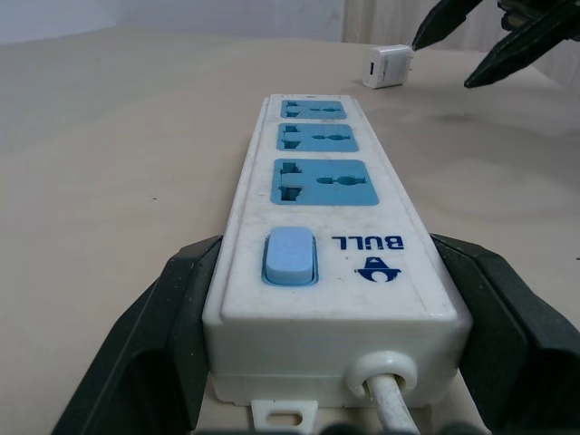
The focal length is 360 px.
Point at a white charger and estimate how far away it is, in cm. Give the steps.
Position in the image: (389, 66)
Edges: (364, 66), (409, 66)
Apparent size = 409 − 364 = 45 px
True size ≈ 4.7 cm
Depth = focal length × true size ÷ apparent size = 360 × 4.7 ÷ 45 = 37.6 cm
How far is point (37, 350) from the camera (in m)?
0.108
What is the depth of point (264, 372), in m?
0.081
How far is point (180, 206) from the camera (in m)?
0.177
